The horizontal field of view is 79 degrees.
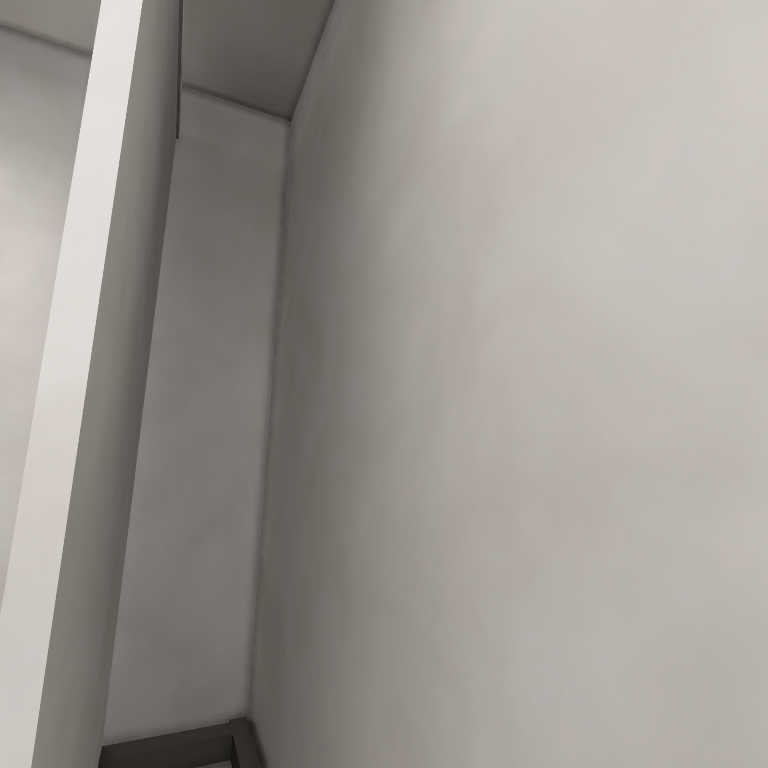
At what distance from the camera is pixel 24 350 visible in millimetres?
1625

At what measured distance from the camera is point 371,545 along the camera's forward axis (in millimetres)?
882

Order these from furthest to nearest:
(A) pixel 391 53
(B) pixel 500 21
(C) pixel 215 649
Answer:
(C) pixel 215 649, (A) pixel 391 53, (B) pixel 500 21

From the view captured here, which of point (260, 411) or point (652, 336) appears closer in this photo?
point (652, 336)

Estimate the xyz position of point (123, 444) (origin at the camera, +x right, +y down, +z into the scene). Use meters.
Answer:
(-0.635, 0.148, 1.132)

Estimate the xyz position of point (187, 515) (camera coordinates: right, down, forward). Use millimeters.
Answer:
(-745, 498, 1760)

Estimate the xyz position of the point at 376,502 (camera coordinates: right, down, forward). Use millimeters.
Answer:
(-14, 225, 881)

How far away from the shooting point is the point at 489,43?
68.1cm

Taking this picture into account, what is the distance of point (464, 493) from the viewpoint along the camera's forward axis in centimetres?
62.5

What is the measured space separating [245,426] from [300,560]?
74.9 centimetres

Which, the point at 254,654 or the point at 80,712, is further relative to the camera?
the point at 254,654

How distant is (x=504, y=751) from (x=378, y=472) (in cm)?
46.6

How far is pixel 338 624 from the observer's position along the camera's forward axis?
99.6 cm

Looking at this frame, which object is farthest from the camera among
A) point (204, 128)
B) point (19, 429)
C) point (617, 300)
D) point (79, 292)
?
point (204, 128)

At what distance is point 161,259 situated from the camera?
6.103 ft

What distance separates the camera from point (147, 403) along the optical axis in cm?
176.1

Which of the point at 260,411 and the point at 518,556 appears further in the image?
the point at 260,411

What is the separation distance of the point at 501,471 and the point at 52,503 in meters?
0.539

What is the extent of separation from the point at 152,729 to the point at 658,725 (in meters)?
1.866

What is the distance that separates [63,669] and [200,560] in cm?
116.9

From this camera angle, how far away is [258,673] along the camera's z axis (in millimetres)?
1650

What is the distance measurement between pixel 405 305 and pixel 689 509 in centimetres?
58.4

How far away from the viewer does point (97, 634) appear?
1.022 m
